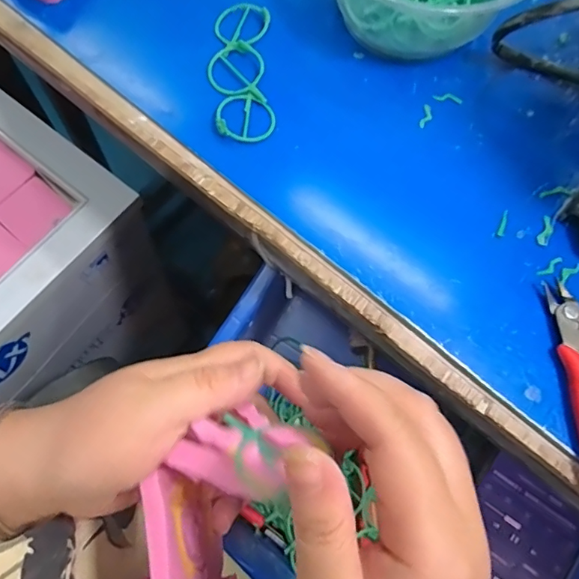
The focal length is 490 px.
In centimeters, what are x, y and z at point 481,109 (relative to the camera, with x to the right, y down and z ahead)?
(12.1, -11.5, 31.8)

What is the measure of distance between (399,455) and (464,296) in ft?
0.449

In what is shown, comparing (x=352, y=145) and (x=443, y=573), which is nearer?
(x=443, y=573)

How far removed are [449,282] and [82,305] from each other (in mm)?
373

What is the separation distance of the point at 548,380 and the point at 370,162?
151 millimetres

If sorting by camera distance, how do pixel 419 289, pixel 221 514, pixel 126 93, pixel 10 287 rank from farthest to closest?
pixel 10 287 → pixel 126 93 → pixel 419 289 → pixel 221 514

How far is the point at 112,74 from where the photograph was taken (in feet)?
1.000

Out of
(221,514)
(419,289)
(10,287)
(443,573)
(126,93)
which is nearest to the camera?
(443,573)

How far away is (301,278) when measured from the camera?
305 millimetres

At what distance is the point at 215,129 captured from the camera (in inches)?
11.46

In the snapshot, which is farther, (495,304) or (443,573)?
(495,304)

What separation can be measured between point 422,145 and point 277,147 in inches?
3.51

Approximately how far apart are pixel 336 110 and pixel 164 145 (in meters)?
0.111

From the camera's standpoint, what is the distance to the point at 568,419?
0.254 meters

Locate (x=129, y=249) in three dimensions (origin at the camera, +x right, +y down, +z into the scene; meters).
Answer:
(-0.172, -0.043, 0.509)

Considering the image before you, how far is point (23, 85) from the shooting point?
0.542m

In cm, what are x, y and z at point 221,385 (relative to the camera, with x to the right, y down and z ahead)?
(-2.9, 3.9, 20.3)

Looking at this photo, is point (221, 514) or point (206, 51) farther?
point (206, 51)

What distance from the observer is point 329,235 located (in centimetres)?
27.9

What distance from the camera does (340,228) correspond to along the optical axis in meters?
0.282

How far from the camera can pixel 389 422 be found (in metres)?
0.164

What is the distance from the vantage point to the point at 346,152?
30.0 cm

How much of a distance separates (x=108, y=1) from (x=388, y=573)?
1.221 feet
